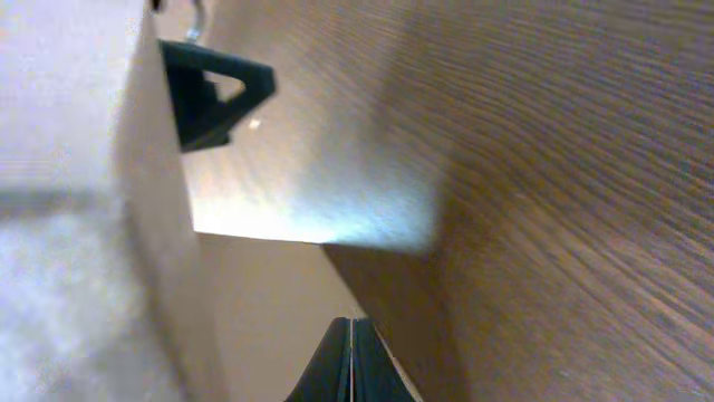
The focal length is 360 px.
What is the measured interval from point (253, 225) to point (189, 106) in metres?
0.227

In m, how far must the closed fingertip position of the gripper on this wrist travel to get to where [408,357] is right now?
0.124

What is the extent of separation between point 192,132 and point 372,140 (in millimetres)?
116

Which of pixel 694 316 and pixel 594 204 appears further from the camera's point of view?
pixel 594 204

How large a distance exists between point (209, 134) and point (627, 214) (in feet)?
0.682

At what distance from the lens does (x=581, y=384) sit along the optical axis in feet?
0.435

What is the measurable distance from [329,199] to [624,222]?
7.89 inches

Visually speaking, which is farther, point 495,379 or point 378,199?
point 378,199

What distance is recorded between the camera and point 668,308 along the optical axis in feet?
0.380

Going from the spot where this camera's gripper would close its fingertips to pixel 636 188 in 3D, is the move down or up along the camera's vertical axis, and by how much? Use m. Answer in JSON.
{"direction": "up", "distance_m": 0.039}

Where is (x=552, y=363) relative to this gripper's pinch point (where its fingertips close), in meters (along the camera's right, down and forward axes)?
(0.079, 0.030, 0.047)

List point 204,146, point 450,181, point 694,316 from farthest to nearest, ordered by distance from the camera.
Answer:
1. point 204,146
2. point 450,181
3. point 694,316

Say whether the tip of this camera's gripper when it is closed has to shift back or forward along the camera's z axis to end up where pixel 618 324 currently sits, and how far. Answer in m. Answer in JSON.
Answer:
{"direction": "forward", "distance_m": 0.031}

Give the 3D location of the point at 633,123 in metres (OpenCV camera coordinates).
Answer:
(0.102, -0.028, 0.130)

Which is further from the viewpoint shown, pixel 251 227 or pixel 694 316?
pixel 251 227

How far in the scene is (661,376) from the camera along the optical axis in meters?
0.115

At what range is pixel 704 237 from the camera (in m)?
0.111

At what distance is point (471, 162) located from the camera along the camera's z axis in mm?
186

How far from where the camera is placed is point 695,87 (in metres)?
0.118

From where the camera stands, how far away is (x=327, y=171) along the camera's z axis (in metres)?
0.300

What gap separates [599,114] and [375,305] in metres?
0.158

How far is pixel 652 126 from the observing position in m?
0.126

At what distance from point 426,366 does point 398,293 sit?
43 mm

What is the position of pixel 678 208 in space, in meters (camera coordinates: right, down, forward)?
(0.106, 0.003, 0.117)

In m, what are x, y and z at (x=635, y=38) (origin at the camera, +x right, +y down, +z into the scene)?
(0.105, -0.060, 0.133)

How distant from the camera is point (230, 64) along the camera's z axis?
0.195 meters

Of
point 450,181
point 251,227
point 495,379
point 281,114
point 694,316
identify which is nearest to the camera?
point 694,316
